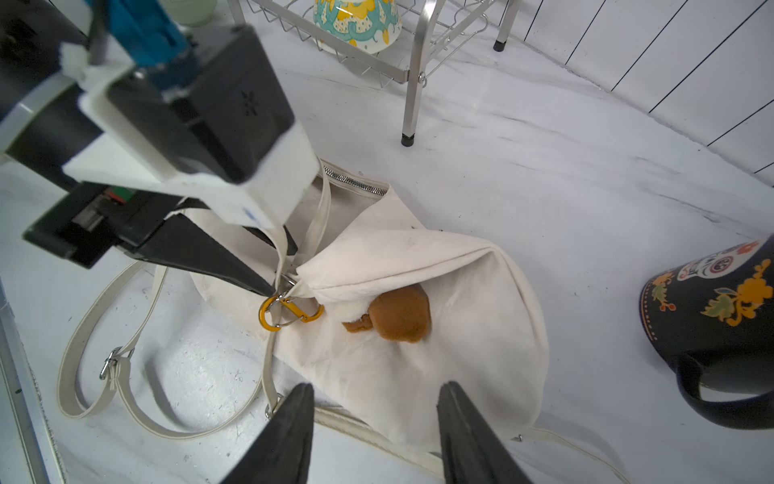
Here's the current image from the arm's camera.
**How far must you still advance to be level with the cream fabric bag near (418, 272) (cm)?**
9 centimetres

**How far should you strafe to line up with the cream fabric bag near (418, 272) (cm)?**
right: 3 centimetres

